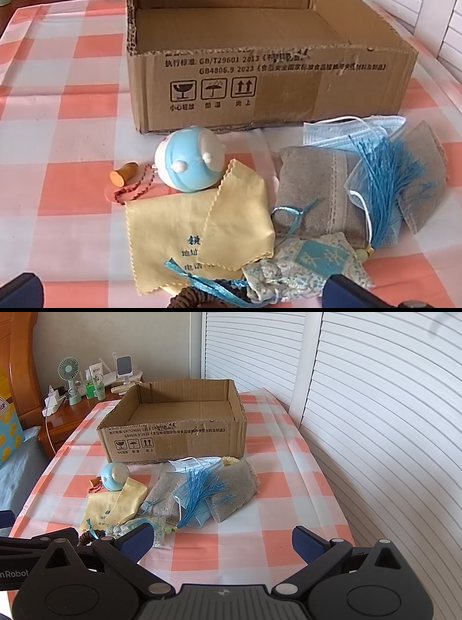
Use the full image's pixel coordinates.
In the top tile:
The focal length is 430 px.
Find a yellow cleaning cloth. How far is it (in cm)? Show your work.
Position in the image: (200, 230)
Endpoints: (129, 243), (268, 213)
Apparent span = √((268 - 129)² + (243 - 213)²) = 142 px
Real span ≈ 9.7 cm
Distance from the camera = focal length × real span / apparent span = 430 × 9.7 / 142 = 29.4 cm
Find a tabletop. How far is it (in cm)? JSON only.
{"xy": [68, 186], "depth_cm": 32.1}
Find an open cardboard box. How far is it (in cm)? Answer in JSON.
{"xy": [263, 66], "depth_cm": 32.2}
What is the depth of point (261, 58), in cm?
31.7
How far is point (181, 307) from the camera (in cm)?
22.9
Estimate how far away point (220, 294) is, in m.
0.23
